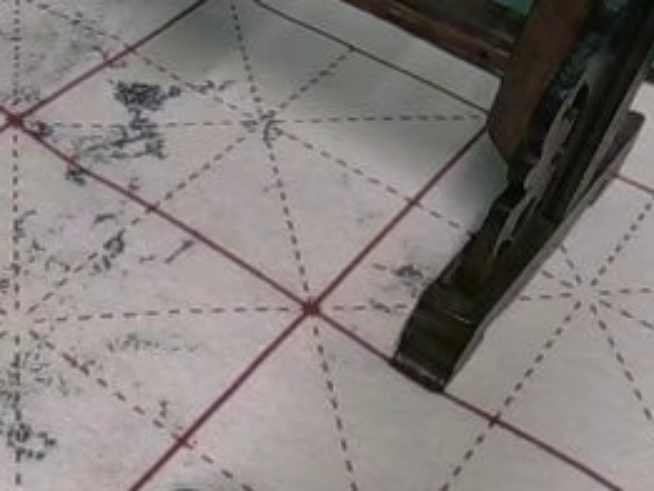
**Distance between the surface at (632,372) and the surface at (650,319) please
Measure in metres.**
about 0.019 metres

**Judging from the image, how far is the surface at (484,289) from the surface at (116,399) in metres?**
about 0.082 metres

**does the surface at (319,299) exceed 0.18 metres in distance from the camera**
yes

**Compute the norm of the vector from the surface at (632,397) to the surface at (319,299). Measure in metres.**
about 0.073 metres

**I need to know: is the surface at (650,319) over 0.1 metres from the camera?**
yes

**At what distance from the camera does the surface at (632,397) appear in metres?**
about 0.234 metres

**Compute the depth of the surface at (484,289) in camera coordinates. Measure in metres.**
about 0.221 metres

